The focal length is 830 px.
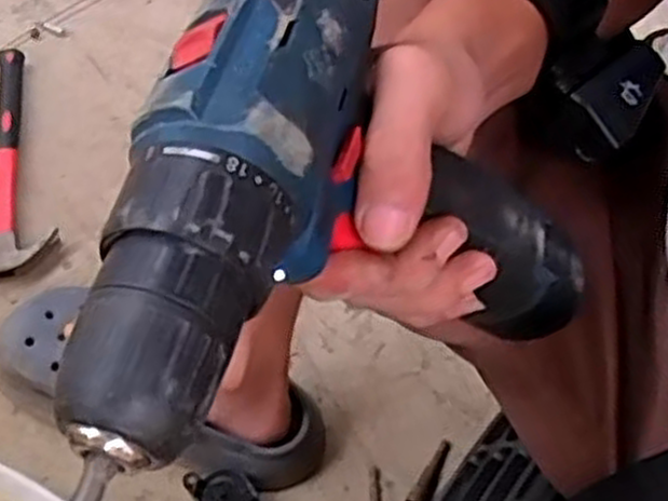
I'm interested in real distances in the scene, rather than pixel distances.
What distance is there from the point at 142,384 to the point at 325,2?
0.123 m

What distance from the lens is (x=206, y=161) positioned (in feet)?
0.664

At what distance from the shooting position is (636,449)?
15.66 inches

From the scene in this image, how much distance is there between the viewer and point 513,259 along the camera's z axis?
0.307m

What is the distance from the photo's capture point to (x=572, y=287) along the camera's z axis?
0.339m

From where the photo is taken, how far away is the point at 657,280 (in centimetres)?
39.5

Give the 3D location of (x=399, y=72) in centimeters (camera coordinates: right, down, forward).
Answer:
(2.0, -5.6, 25.7)

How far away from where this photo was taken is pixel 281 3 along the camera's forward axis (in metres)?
0.229

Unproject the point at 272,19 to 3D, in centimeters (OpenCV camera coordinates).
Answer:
(-1.7, -6.4, 22.5)

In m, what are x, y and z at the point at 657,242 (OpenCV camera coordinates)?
(0.144, -0.006, 0.396)

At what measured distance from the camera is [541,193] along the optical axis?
1.310ft

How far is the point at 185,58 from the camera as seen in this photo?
8.89 inches

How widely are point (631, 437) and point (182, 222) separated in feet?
0.913

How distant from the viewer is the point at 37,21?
2.919 ft

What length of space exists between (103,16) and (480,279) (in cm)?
75.2
